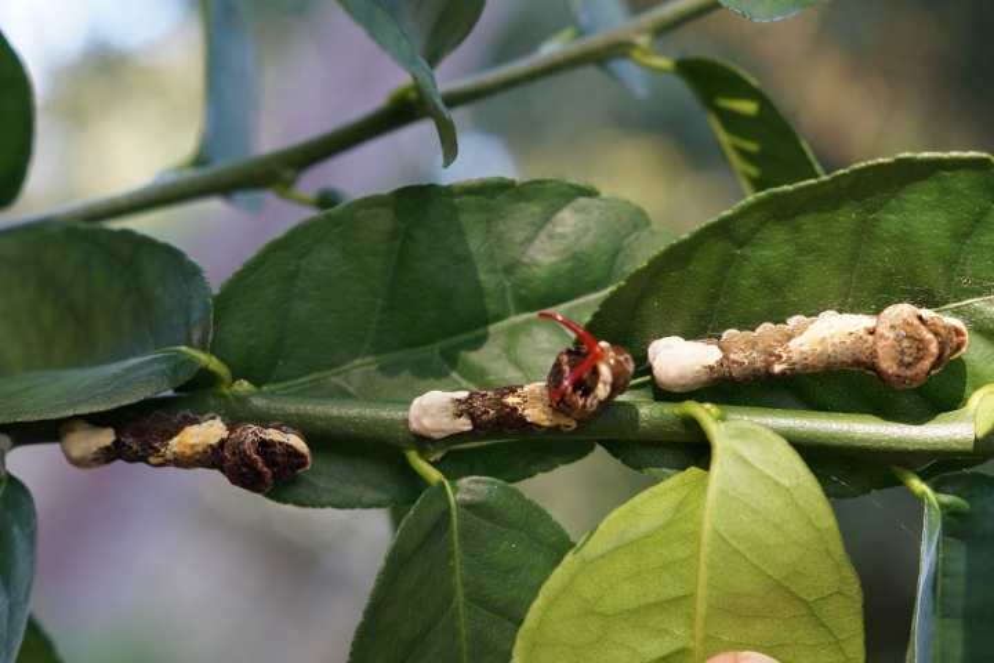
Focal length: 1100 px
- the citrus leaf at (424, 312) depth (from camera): 0.163 m
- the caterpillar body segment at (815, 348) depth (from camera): 0.139 m
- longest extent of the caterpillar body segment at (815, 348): 0.040 m
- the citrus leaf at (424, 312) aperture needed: 0.045 m
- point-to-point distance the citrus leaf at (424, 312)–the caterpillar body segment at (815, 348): 0.056 m
